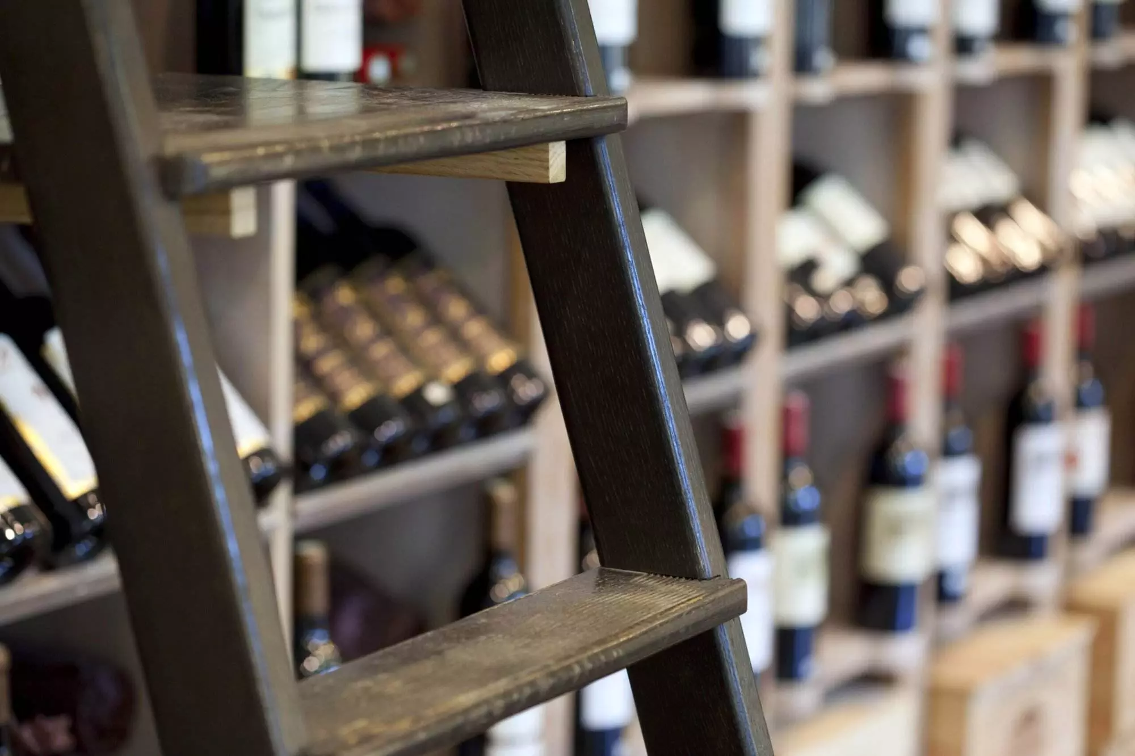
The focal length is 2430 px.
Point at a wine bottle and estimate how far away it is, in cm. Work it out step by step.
Position in the image: (799, 550)
Edges: (799, 391), (799, 680)
Size in pixels = 680 - 391 = 289 px
Actual size ≈ 30.3 cm
Depth = focal length × actual size / size in pixels = 2430 × 30.3 / 289 = 254.8 cm
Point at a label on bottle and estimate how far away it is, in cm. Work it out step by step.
Position in the image: (757, 603)
Edges: (751, 550), (763, 668)
Size in pixels = √((763 - 751)² + (668 - 550)²) = 119 px
Actual size ≈ 11.8 cm
Depth = focal length × actual size / size in pixels = 2430 × 11.8 / 119 = 241.0 cm
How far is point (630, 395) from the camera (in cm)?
151.4
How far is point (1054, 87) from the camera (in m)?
2.90
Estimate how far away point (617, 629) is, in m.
1.46
